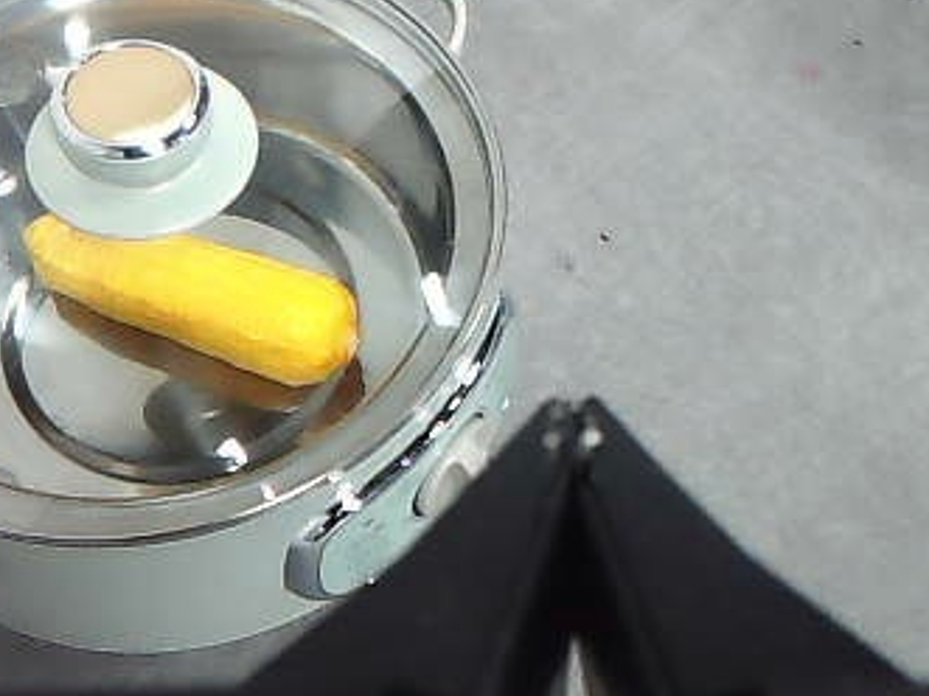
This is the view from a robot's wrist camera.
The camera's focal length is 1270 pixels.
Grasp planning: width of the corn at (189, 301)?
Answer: About 4.2 centimetres.
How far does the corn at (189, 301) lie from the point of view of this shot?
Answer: About 48.3 centimetres.
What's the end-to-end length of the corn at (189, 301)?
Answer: About 13.1 centimetres.
